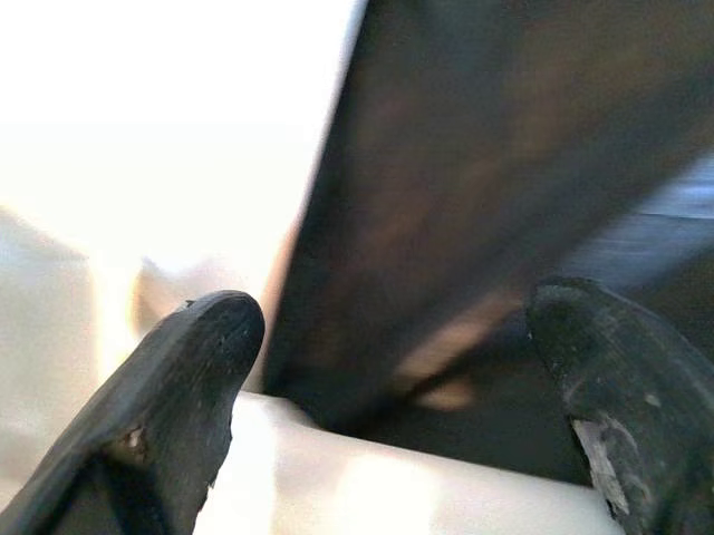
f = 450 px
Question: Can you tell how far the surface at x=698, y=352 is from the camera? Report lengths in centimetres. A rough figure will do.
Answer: Around 6 cm

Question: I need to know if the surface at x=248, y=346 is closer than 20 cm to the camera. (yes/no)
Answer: Yes

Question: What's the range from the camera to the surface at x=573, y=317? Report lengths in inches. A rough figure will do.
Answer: Around 3 in

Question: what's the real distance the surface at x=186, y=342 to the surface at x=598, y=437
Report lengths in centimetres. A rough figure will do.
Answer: Around 7 cm

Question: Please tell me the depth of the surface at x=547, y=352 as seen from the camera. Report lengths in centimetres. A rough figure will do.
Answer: Around 9 cm

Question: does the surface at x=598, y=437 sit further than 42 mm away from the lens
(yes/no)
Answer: Yes

